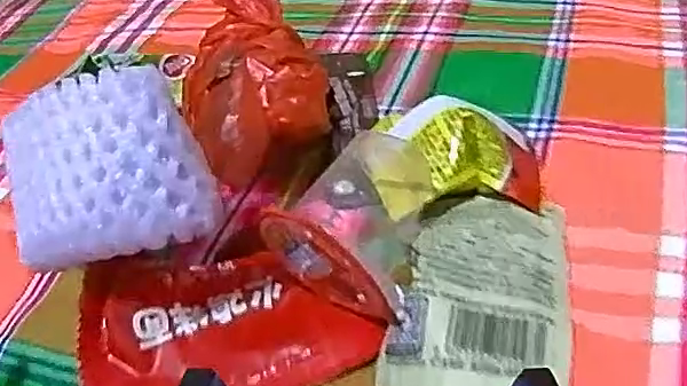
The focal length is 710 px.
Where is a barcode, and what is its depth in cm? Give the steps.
Location: (496, 335)
Edges: (448, 328), (548, 346)
Apparent size = sqrt((548 - 448)^2 + (346 - 328)^2) = 102 px
Real size ≈ 2.7 cm
Distance from the camera = focal length * real size / apparent size = 710 * 2.7 / 102 = 18.8 cm
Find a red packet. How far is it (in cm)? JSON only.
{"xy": [152, 320], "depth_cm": 20.7}
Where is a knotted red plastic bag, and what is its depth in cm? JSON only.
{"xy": [254, 92], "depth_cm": 22.4}
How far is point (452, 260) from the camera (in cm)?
19.3
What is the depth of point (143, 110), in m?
0.179
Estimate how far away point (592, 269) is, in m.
0.203
